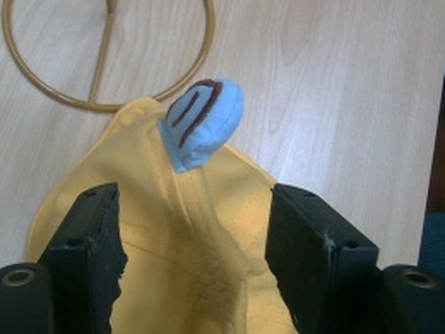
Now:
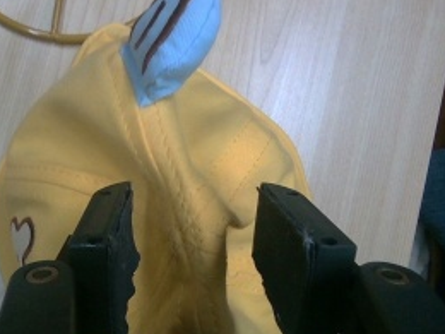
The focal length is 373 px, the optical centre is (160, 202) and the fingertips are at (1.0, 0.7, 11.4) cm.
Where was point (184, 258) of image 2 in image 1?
[211, 297]
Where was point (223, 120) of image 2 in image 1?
[240, 184]
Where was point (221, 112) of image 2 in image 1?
[238, 176]
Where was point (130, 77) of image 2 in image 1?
[167, 148]
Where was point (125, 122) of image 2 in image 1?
[164, 185]
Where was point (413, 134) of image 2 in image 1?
[406, 199]
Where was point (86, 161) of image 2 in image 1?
[124, 214]
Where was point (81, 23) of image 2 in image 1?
[114, 95]
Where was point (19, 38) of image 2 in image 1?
[61, 106]
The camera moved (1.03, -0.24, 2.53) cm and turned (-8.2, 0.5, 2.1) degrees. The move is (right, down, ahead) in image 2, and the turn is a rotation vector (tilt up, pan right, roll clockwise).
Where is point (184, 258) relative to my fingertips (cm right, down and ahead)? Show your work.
Same point in image 1: (211, 297)
Lens distortion: small
Corrected for the turn = (211, 297) rotated by (8.2, -0.5, -2.1) degrees = (209, 240)
Shift in x = 209 - 184 = 25 px
Pixels from centre = 209 - 160 = 49 px
Depth = (focal length · move right - pixels from centre · move ahead) / shift = (373 · 1.03 - 49 · 2.53) / 25 = (384.19 - 123.97) / 25 = 260.22 / 25 = 10.4 cm
Right of the camera = (x - centre x) · depth / focal length = (184 - 160) · 10.4 / 373 = 0.7 cm
Down from the camera = (y - centre y) · depth / focal length = (258 - 202) · 10.4 / 373 = 1.6 cm
From the fingertips = (right, down, depth) - fingertips = (0.7, 1.6, 10.4) - (1.0, 0.7, 11.4) = (-0.3, 0.9, -1.0) cm
Would closing now pinch that exact spot? yes
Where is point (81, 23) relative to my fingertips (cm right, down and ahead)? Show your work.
Same point in image 1: (114, 95)
Lens distortion: small
Corrected for the turn = (114, 95) rotated by (8.2, -0.5, -2.1) degrees = (103, 36)
Shift in x = 103 - 81 = 22 px
Pixels from centre = 103 - 160 = -57 px
Depth = (focal length · move right - pixels from centre · move ahead) / shift = (373 · 1.03 - (-57) · 2.53) / 22 = (384.19 - (-144.21)) / 22 = 528.4 / 22 = 24.0 cm
Right of the camera = (x - centre x) · depth / focal length = (81 - 160) · 24.0 / 373 = -5.1 cm
Down from the camera = (y - centre y) · depth / focal length = (23 - 202) · 24.0 / 373 = -11.5 cm
From the fingertips = (right, down, depth) - fingertips = (-5.1, -11.5, 24.0) - (1.0, 0.7, 11.4) = (-6.1, -12.2, 12.6) cm
Would closing now pinch that exact spot? no
